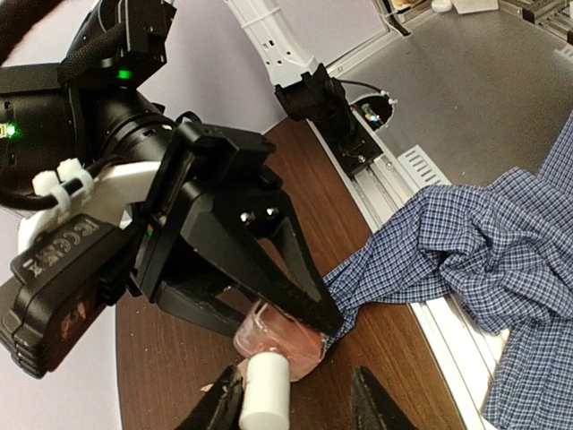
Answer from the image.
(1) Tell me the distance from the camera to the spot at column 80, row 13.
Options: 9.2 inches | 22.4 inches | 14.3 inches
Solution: 14.3 inches
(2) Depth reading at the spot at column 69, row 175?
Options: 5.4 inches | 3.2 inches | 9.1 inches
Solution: 3.2 inches
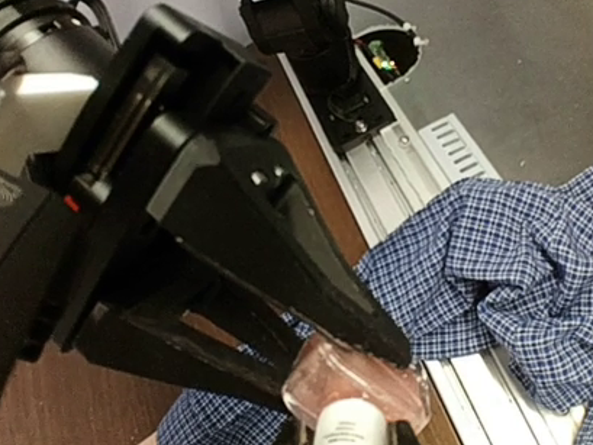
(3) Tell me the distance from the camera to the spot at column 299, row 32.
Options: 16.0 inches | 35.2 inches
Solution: 16.0 inches
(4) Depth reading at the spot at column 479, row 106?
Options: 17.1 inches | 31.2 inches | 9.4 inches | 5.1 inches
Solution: 17.1 inches
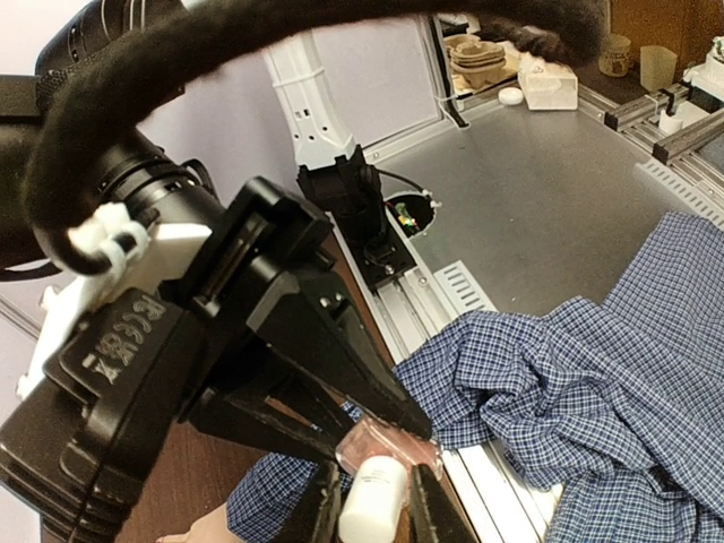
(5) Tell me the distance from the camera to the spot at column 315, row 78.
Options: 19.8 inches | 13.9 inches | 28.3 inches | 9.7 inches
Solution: 13.9 inches
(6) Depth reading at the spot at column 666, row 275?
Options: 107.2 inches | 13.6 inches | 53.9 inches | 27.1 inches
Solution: 13.6 inches
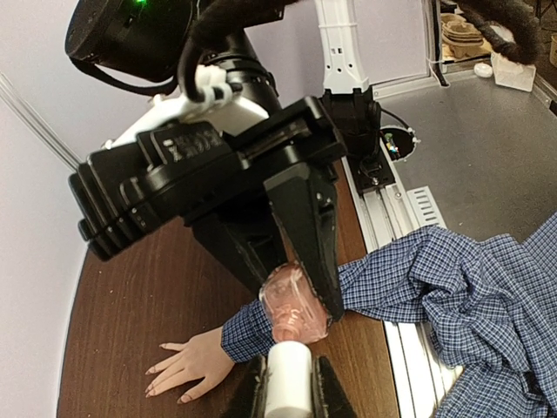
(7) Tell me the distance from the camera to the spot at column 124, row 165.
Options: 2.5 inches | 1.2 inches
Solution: 2.5 inches
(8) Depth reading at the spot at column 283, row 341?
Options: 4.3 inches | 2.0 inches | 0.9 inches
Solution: 4.3 inches
